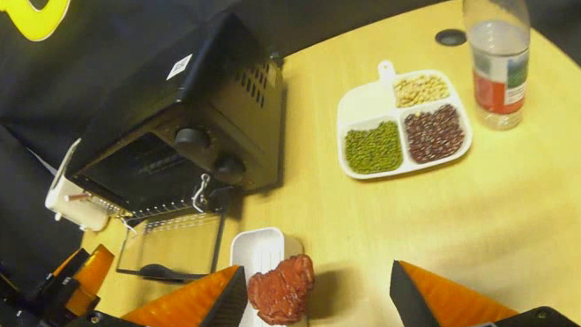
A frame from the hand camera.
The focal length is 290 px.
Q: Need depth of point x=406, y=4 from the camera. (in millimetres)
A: Approx. 409 mm
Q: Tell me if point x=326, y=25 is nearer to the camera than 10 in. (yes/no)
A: No
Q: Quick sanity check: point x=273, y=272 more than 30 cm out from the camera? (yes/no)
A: No
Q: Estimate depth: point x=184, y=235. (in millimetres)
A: Approx. 431 mm
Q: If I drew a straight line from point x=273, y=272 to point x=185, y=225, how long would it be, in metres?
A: Approx. 0.276 m
